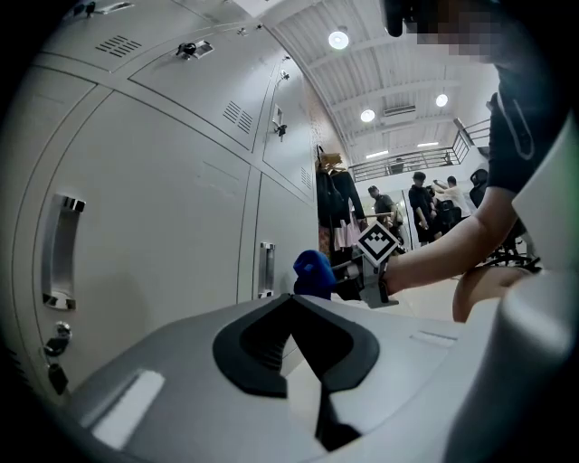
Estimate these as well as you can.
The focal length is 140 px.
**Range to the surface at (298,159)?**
44 centimetres

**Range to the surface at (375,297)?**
22 centimetres

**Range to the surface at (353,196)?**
128 centimetres

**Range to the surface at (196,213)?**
16 centimetres

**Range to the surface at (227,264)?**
19 centimetres

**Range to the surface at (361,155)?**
387 centimetres

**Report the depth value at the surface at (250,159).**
25 centimetres

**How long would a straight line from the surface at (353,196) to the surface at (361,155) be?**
379 centimetres

